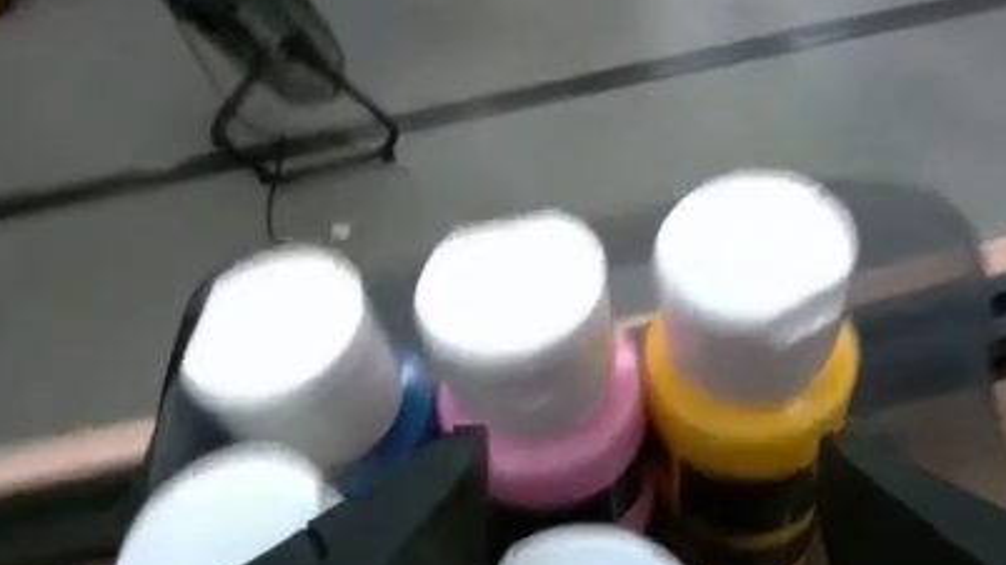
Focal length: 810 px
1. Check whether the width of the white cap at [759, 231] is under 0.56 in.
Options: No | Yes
No
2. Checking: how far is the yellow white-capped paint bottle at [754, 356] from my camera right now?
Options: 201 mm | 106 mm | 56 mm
106 mm
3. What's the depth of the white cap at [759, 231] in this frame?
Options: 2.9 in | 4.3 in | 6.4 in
4.3 in
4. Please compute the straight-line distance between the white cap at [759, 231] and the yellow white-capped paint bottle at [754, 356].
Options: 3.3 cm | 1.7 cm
1.7 cm
